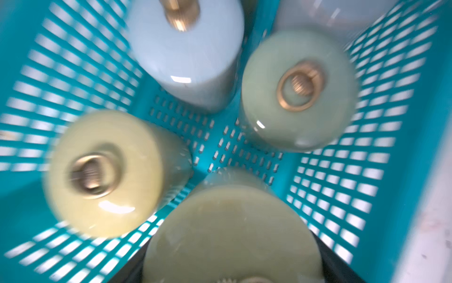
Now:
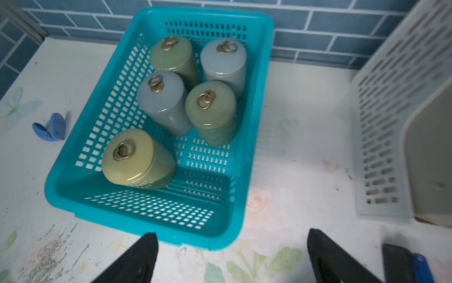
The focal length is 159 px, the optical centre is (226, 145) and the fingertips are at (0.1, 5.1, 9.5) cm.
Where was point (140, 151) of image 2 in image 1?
[135, 181]
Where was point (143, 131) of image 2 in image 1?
[139, 122]
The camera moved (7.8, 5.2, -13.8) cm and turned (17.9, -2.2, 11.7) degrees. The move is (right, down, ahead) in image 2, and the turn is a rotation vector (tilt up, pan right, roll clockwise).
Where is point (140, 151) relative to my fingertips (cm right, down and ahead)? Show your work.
Match in image 1: (135, 181)
Lens distortion: small
With the camera's turn undone = (135, 181) rotated by (-17.9, 2.2, -11.7) degrees = (146, 258)
Shift in y = 258 - 151 = 107 px
Pixels from centre = 258 - 145 = 113 px
Depth = (focal length · move down - pixels from centre · move ahead) / shift = (159 · 5.2 - 113 · (-13.8)) / 107 = (826.8 - (-1559.4)) / 107 = 2386.2 / 107 = 22.3 cm
Right of the camera = (x - centre x) · depth / focal length = (140 - 226) · 22.3 / 159 = -12.1 cm
Down from the camera = (y - centre y) · depth / focal length = (151 - 145) · 22.3 / 159 = 0.8 cm
Offset = (right, down, depth) - fingertips = (-12.1, 0.8, 22.3) - (0.1, 5.1, 9.5) = (-12.2, -4.3, 12.8) cm
If I closed now, would that point be between the fingertips? no
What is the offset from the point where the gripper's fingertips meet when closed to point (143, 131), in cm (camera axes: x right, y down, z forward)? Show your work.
Match in image 1: (139, 122)
Lens distortion: small
With the camera's turn undone = (139, 122) rotated by (-17.9, 2.2, -11.7) degrees = (147, 189)
Shift in y = 189 - 131 = 58 px
Pixels from centre = 189 - 145 = 44 px
Depth = (focal length · move down - pixels from centre · move ahead) / shift = (159 · 5.2 - 44 · (-13.8)) / 58 = (826.8 - (-607.2)) / 58 = 1434 / 58 = 24.7 cm
Right of the camera ≈ -13.0 cm
Down from the camera ≈ -2.0 cm
Offset = (right, down, depth) - fingertips = (-13.0, -2.0, 24.7) - (0.1, 5.1, 9.5) = (-13.1, -7.1, 15.2) cm
If I closed now, would that point be between the fingertips? no
